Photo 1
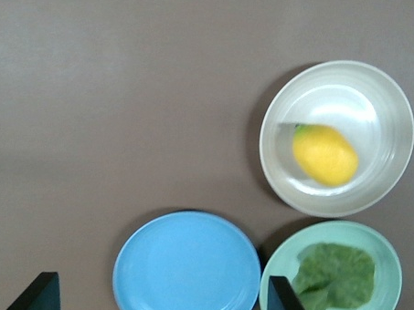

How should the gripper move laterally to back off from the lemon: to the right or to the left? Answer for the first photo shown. left
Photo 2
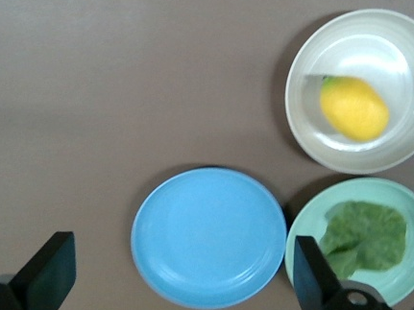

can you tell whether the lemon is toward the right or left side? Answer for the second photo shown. right
